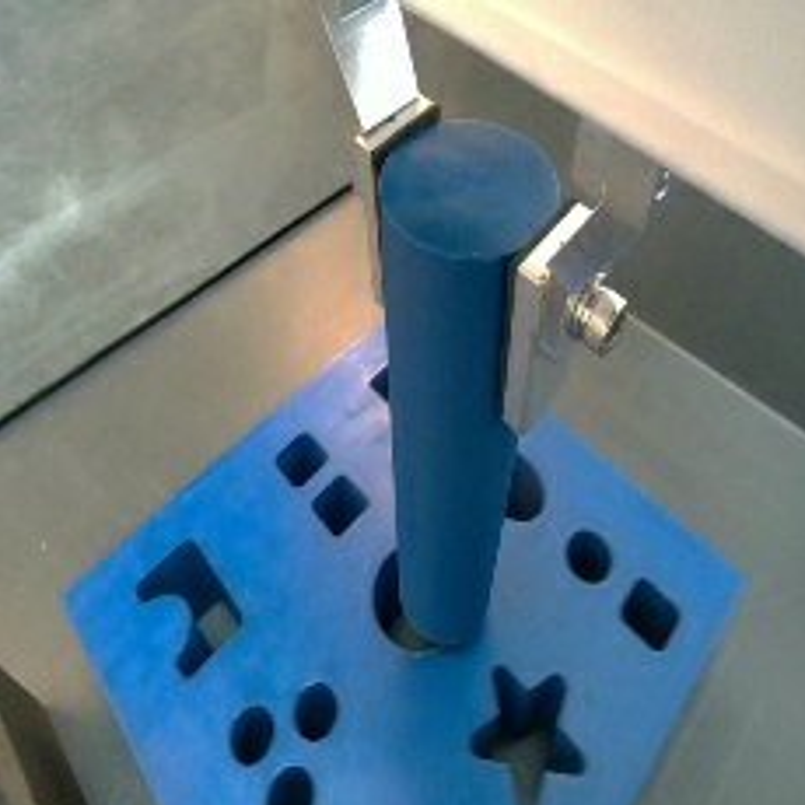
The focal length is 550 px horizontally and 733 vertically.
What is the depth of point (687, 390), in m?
0.381
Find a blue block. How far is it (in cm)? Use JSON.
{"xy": [239, 645], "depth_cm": 24.0}
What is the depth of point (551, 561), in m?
0.259
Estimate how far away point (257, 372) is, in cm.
39.1
